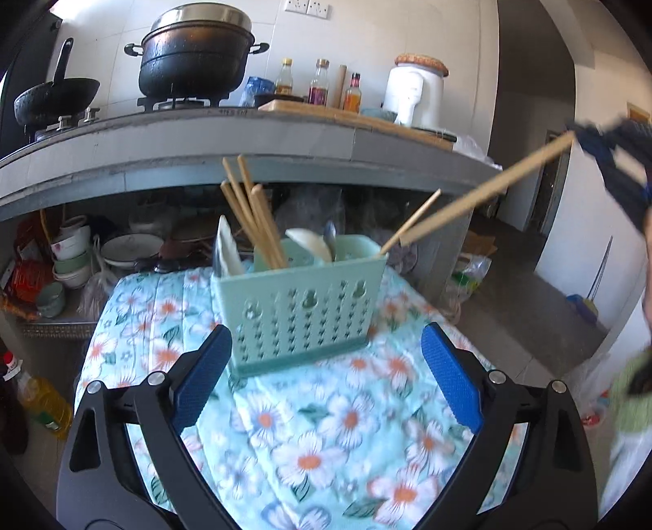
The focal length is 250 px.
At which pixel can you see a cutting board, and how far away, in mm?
[357,120], 398 mm

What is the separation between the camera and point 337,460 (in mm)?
182

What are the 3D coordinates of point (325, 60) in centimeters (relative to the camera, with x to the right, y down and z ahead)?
(-0.8, -64.6, 62.3)

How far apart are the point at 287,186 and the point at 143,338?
54.7 centimetres

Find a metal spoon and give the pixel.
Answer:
[329,240]

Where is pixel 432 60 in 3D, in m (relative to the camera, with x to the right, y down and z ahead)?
(0.383, -0.725, 0.638)

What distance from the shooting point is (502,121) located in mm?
3334

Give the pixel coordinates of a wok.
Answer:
[57,98]

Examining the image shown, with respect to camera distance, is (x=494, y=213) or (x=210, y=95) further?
(x=494, y=213)

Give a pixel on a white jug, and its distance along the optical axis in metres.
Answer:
[416, 93], 0.679 metres

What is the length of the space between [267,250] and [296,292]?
56 millimetres

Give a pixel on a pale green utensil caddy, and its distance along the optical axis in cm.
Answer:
[300,301], 25.0 cm

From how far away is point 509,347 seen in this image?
102.2cm

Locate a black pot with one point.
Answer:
(194, 61)

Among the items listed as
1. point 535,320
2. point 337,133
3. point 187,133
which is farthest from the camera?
point 535,320

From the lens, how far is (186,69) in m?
0.330

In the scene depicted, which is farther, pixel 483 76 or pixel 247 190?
pixel 483 76

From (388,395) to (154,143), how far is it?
44.6 cm

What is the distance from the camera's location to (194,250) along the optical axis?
566mm

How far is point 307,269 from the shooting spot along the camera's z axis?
23.3 centimetres

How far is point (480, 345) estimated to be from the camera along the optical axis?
1.038 meters

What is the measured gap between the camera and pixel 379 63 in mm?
820

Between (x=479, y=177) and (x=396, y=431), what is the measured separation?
2.087 ft
